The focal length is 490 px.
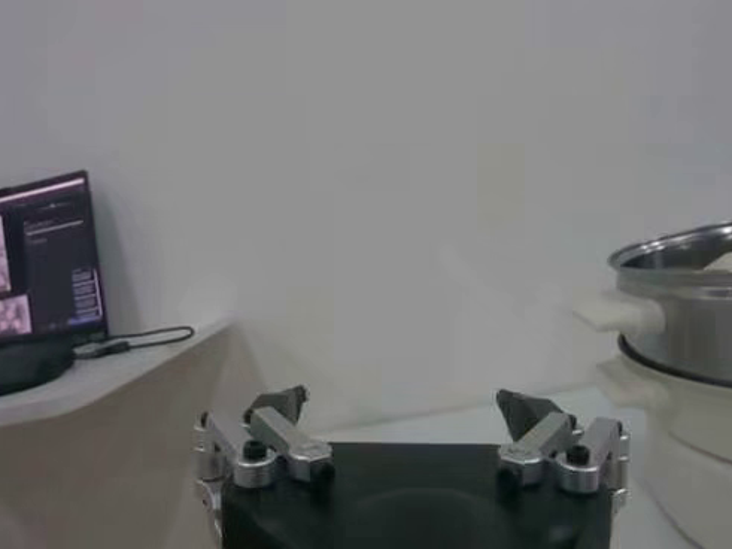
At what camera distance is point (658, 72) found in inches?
25.12

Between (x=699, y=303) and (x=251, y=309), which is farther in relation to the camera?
(x=251, y=309)

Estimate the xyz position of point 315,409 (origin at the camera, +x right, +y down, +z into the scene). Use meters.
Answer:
(-0.077, 0.208, 0.759)

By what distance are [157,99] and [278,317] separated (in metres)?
0.378

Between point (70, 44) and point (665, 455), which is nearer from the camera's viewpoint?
point (665, 455)

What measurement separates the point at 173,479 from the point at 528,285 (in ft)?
2.120

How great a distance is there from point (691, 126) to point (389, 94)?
410 millimetres

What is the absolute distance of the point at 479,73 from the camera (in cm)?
67.6

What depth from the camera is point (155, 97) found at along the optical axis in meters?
0.755

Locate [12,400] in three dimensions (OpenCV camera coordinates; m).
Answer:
(-0.323, 0.115, 0.456)

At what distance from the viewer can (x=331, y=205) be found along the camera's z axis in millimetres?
726

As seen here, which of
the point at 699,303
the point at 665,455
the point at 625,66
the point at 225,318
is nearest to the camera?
the point at 699,303

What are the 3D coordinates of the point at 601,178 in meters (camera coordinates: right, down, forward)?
(0.325, -0.132, 0.663)

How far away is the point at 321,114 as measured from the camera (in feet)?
2.350

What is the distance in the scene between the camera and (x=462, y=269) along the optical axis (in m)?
0.705

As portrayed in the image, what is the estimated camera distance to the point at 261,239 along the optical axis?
74.7 centimetres

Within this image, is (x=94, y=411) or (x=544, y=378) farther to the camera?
(x=94, y=411)

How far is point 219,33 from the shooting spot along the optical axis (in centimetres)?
73.0

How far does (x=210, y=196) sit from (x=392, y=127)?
29.3 cm

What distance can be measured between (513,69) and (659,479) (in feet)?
1.743

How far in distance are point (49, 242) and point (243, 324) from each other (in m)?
0.322

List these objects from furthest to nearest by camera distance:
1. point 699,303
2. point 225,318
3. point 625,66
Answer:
point 225,318
point 625,66
point 699,303

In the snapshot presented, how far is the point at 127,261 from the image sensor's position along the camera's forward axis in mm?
786
